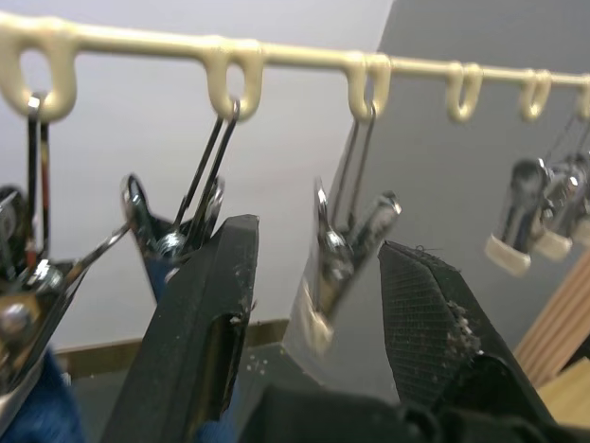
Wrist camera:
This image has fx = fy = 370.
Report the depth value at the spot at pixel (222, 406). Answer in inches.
2.6 inches.

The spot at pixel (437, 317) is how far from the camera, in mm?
72 millimeters.

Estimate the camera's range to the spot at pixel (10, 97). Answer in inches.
4.1 inches.

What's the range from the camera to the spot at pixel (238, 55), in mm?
124 millimeters.

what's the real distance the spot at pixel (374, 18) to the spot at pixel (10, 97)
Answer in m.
0.754 meters.

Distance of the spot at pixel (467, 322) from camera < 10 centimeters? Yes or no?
Yes.

